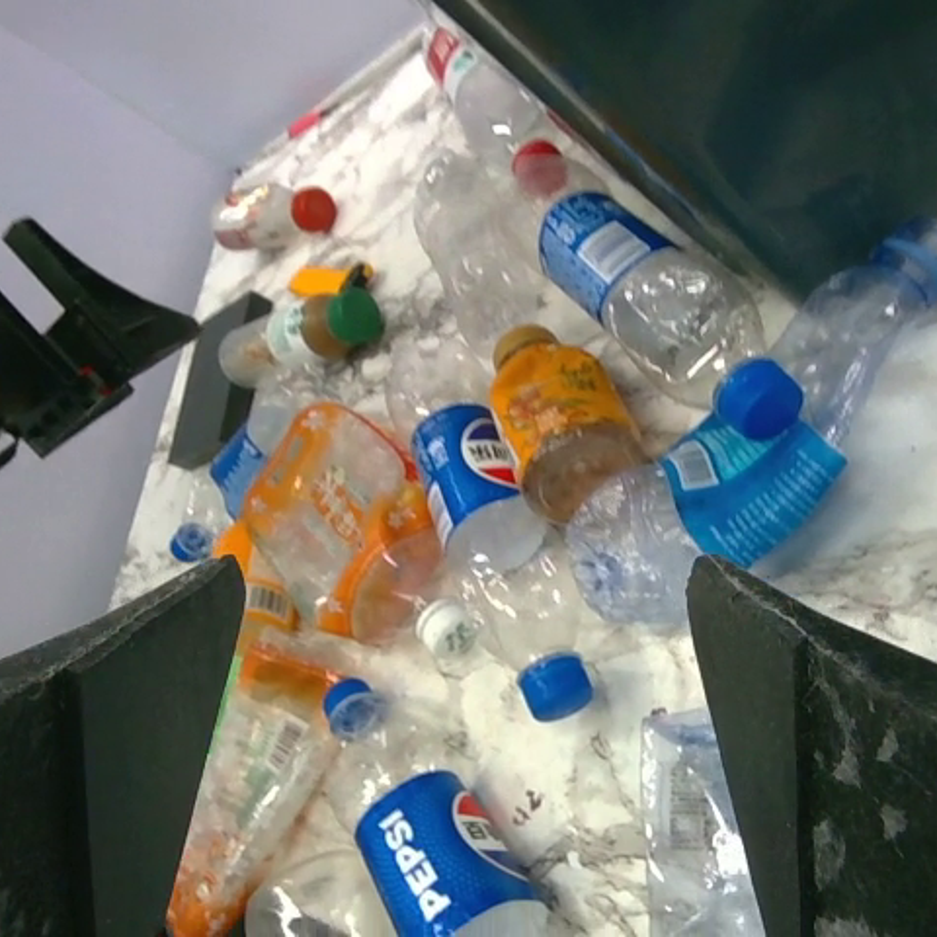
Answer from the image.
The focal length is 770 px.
Does the blue-labelled bottle at <444, 873> lie left or right of the jaws?
A) right
B) left
Answer:
B) left
